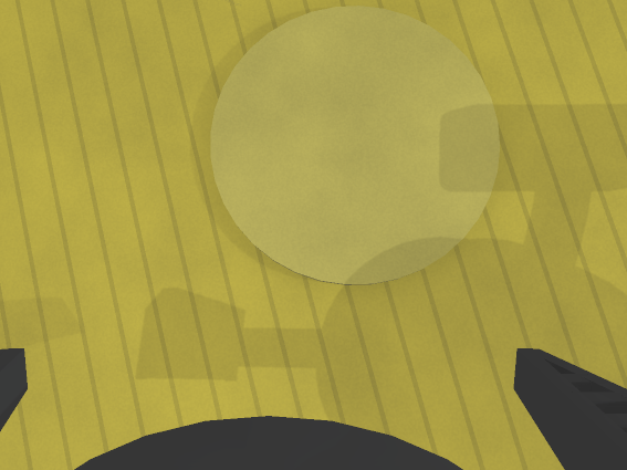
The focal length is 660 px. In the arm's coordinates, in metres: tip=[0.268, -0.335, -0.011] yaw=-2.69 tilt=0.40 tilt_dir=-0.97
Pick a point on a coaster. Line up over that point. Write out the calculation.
Coaster: pixel (354, 145)
Spot straight below the gripper: (284, 353)
Offset right in the picture ≈ 0.023 m
Offset up in the picture ≈ 0.066 m
Picture right, in the arm's axes = (cos(yaw), sin(yaw)) = (cos(-2.69), sin(-2.69)) = (-0.900, -0.436)
Picture up, in the arm's axes = (-sin(yaw), cos(yaw)) = (0.436, -0.900)
Move = offset right × picture right + offset up × picture up = 0.023 × (-0.900, -0.436) + 0.066 × (0.436, -0.900) = (0.008, -0.069) m
Target = tip + move = (0.268, -0.335) + (0.008, -0.069) = (0.276, -0.404) m
Distance to move = √(0.008² + (-0.069)²) = 0.069 m
Lined up to begin with (within 0.02 m)? 0.069 ≥ 0.02, so no
